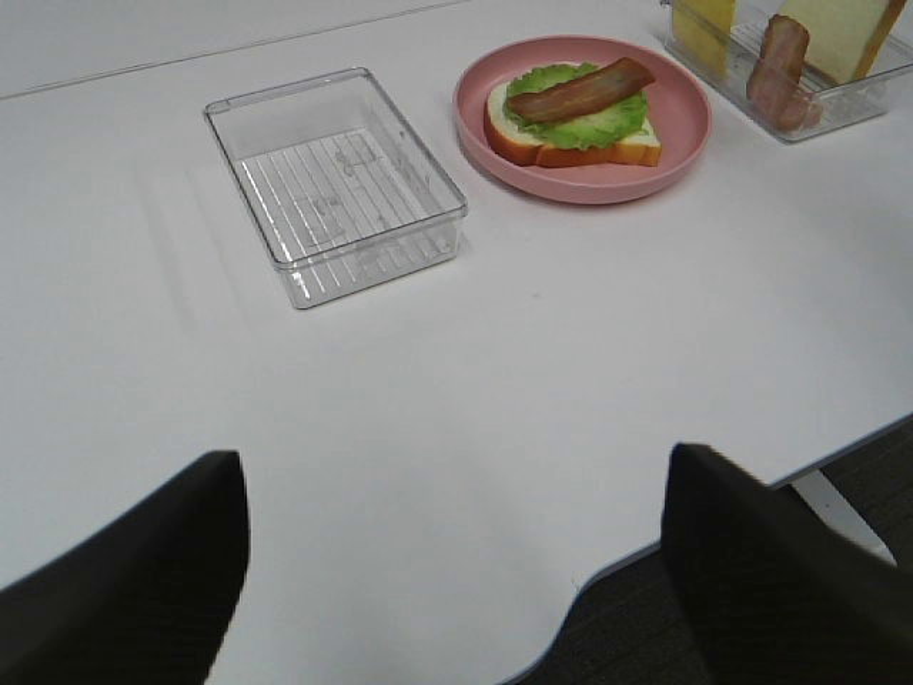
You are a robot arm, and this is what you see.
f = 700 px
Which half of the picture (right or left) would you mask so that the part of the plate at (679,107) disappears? Right.
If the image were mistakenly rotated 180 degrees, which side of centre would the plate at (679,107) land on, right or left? Left.
